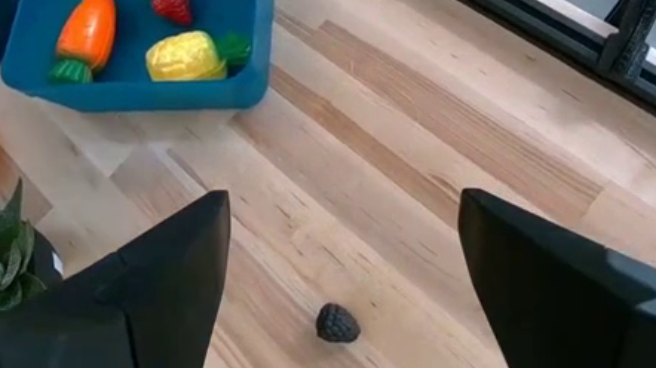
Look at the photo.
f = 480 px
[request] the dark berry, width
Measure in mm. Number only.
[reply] 25
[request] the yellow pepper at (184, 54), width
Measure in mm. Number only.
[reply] 34
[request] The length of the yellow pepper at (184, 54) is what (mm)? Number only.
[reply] 51
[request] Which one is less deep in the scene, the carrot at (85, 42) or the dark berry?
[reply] dark berry
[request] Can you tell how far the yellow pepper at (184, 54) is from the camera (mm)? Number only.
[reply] 336
